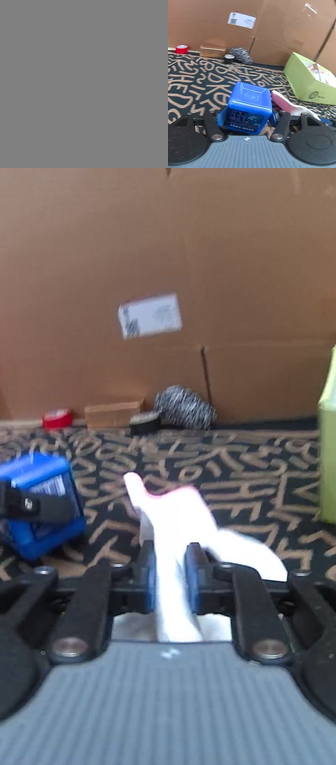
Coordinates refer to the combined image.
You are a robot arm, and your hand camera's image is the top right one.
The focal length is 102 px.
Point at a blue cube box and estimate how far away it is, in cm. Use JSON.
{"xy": [249, 110], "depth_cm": 10.6}
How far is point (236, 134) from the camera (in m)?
0.14
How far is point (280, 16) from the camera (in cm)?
27.6
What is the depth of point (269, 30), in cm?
30.9
